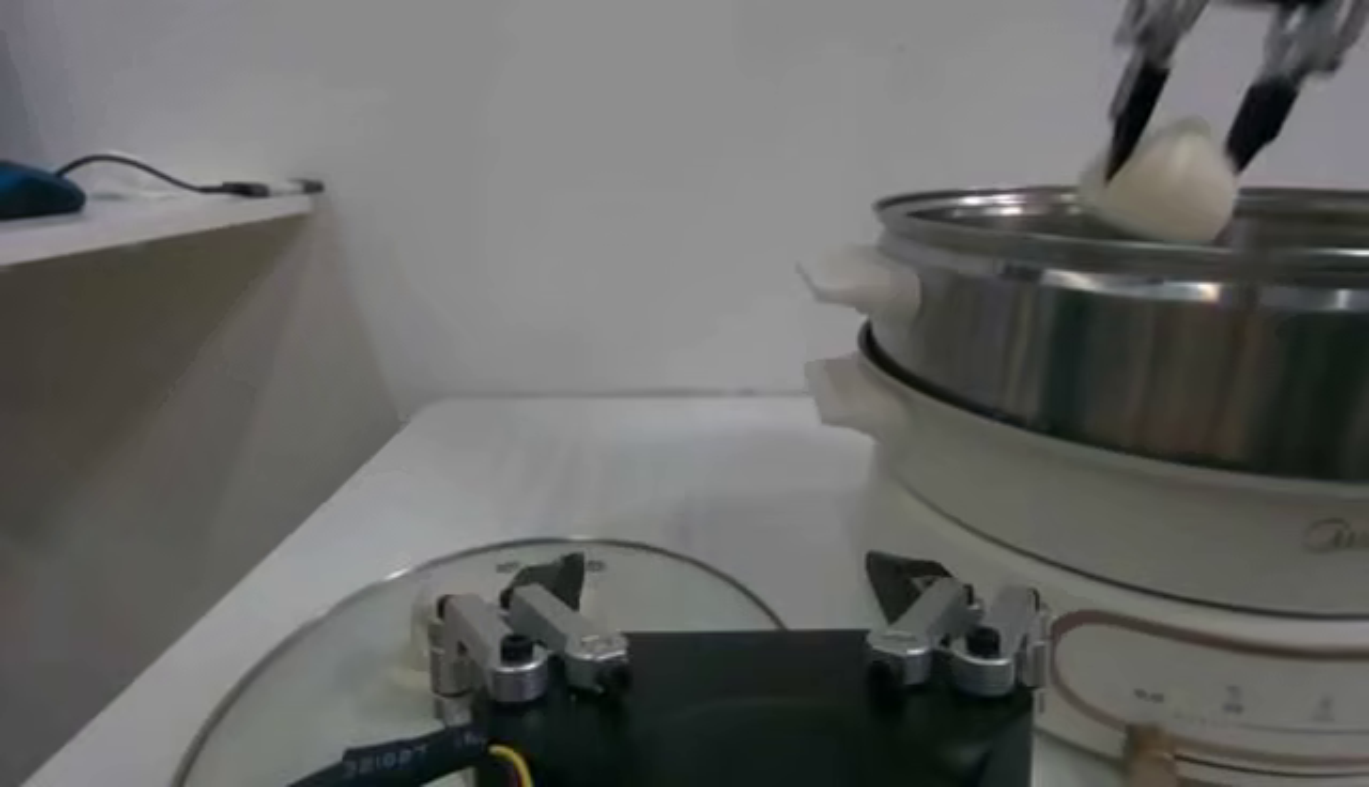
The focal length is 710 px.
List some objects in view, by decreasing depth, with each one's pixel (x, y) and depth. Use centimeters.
glass lid: [356, 674]; 35.7 cm
white electric steamer pot: [1168, 445]; 23.9 cm

